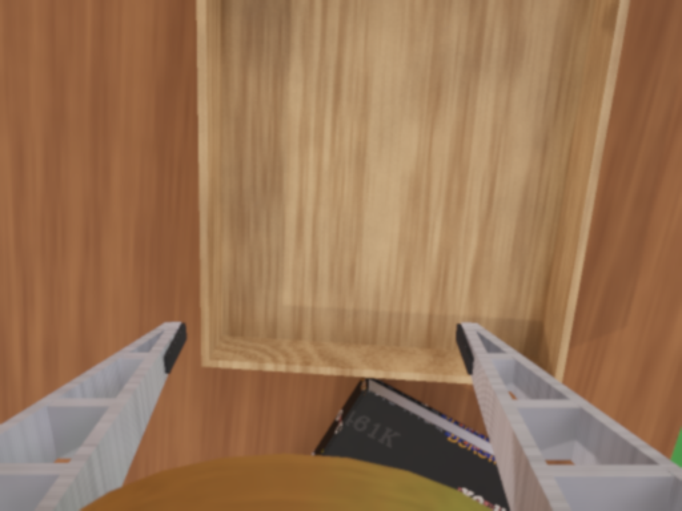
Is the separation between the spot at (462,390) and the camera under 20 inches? Yes.
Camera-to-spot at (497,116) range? 10.2 inches.
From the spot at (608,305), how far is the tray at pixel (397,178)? 4.6 inches.
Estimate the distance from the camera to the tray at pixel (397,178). 10.5 inches.
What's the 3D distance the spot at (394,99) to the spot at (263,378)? 5.8 inches.
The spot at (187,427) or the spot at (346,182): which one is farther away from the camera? The spot at (187,427).
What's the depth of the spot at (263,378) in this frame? 11.9 inches.
